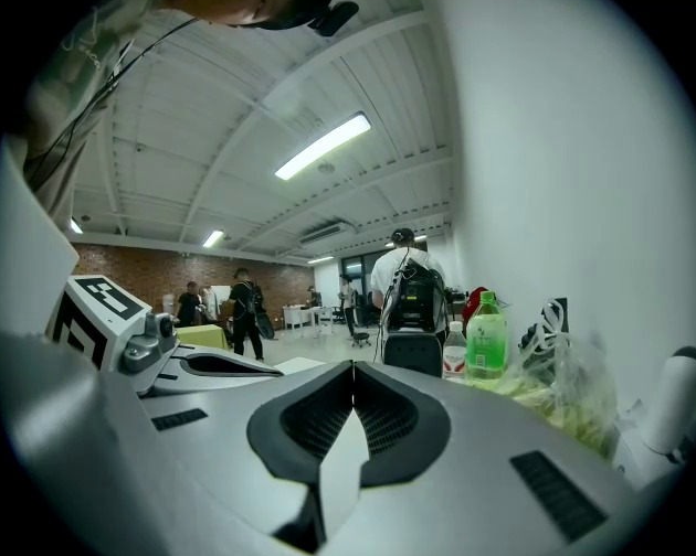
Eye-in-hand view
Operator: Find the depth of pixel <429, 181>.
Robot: The depth is 2.550m.
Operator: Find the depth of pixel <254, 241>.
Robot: The depth is 3.956m.
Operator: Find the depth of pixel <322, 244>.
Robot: The depth is 4.703m.
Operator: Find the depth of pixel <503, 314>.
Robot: The depth is 0.269m.
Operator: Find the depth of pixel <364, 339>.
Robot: The depth is 3.230m.
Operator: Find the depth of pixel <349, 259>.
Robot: The depth is 4.927m.
